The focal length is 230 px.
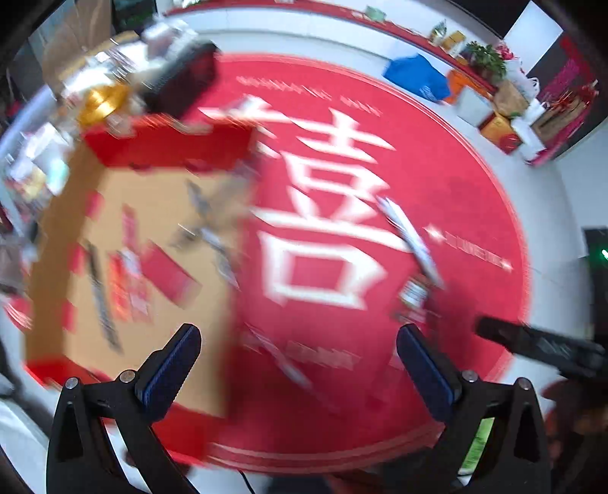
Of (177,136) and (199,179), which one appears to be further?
(199,179)

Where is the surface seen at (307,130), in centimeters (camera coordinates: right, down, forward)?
(1.2, -17.7, 28.6)

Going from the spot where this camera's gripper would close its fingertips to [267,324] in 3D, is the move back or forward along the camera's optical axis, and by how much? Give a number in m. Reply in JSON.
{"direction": "forward", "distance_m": 0.089}

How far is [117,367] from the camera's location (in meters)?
0.18

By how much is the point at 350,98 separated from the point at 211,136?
0.868 feet

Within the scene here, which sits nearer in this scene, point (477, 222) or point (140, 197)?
point (140, 197)

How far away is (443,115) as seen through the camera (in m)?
1.04

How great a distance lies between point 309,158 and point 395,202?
0.12 m

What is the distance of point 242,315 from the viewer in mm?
218

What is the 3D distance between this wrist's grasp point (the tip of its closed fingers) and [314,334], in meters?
0.10

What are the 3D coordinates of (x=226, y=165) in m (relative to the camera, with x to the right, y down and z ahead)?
(-0.081, -0.105, 0.238)

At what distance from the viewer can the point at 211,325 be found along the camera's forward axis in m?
0.21

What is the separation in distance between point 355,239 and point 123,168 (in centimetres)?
31.6

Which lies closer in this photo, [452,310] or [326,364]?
[326,364]

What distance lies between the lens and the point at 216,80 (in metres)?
0.29

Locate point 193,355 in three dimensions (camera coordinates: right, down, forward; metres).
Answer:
(-0.052, 0.048, 0.101)

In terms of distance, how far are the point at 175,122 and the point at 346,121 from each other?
0.24m

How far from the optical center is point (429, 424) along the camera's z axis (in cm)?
20.8

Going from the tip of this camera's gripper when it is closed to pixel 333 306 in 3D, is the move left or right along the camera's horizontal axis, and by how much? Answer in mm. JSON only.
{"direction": "right", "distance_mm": 36}

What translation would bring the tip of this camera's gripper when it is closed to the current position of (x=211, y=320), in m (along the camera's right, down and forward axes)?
(-0.083, 0.023, 0.078)

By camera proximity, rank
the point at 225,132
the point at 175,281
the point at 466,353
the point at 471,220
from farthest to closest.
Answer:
the point at 471,220 > the point at 466,353 > the point at 175,281 > the point at 225,132

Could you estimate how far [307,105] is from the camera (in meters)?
0.30

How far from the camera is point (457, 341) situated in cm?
24.0

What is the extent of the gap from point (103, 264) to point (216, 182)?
0.553 ft

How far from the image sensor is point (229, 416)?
189 millimetres

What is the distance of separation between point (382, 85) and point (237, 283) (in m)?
0.46

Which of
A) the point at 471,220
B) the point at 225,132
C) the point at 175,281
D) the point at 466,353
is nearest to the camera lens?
the point at 225,132
